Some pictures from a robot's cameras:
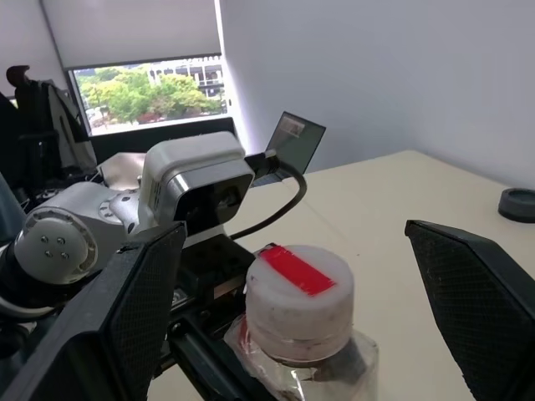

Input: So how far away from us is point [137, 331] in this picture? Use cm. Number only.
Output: 6.7
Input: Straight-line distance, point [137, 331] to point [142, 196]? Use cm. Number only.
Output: 10.4
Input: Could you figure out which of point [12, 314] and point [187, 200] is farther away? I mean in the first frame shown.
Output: point [12, 314]
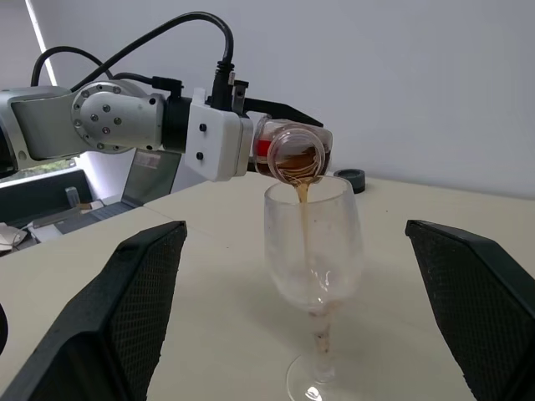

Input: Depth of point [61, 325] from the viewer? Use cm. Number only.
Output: 6.0
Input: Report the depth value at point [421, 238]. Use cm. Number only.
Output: 9.6
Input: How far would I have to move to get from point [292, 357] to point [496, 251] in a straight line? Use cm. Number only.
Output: 27.6
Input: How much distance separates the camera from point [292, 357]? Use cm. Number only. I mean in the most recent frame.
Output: 30.9
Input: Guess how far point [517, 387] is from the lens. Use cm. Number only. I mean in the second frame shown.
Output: 6.5
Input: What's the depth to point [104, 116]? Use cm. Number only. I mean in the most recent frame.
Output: 26.1
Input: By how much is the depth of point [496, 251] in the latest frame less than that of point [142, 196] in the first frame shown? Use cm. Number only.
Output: 9.0
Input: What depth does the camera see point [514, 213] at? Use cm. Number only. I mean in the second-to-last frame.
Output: 55.5
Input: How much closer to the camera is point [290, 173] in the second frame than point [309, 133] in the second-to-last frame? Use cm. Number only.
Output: 86.5
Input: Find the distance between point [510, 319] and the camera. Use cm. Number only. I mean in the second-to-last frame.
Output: 6.2
